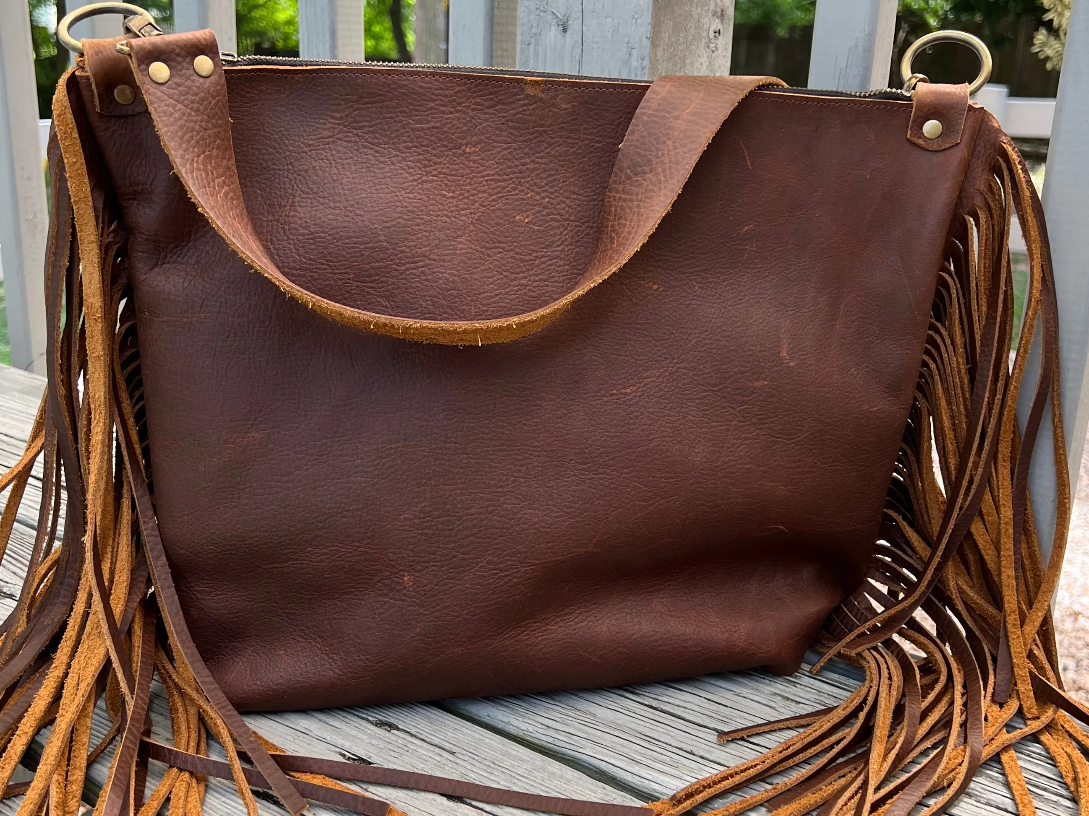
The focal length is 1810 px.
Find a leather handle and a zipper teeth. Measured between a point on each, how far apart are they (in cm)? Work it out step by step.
Leather handle: pixel (622, 216), depth ≈ 84.3 cm
Zipper teeth: pixel (513, 71), depth ≈ 86.4 cm
Difference in the image plane ≈ 8.8 cm
Depth difference = 86.4 - 84.3 = 2.1 cm
Distance = √(difference in the image plane² + depth difference²) = √(8.8² + 2.1²) = 9.0 cm
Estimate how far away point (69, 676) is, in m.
0.854
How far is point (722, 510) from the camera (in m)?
0.898
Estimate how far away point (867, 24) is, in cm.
97.4
